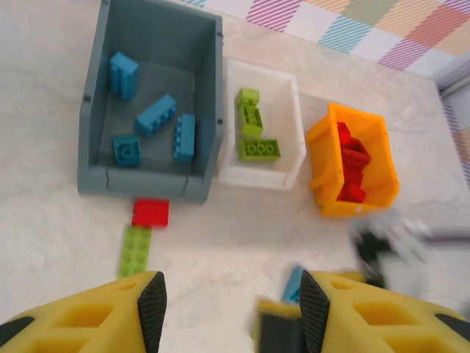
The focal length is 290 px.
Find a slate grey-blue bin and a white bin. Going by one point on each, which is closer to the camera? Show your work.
Slate grey-blue bin: at (147, 180), depth ≈ 34.3 cm
White bin: at (292, 125), depth ≈ 44.5 cm
Depths: 34.3 < 44.5
Closer to the camera: slate grey-blue bin
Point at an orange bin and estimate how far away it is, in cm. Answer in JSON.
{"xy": [323, 158], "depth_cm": 47.9}
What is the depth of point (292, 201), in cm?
47.5
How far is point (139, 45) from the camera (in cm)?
43.3
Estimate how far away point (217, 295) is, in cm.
38.3
